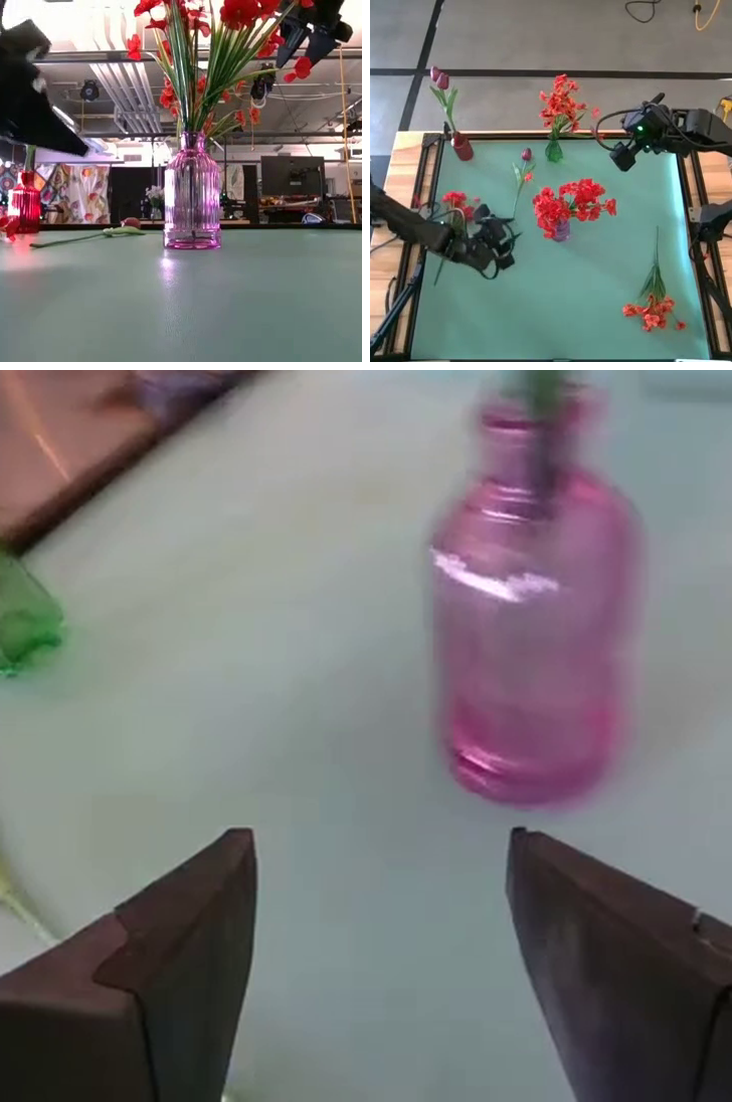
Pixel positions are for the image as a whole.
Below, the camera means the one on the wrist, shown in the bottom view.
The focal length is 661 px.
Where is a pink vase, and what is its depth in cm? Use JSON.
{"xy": [533, 635], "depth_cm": 18.7}
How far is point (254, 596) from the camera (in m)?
0.36
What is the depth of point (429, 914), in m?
0.22
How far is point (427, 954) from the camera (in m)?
0.21
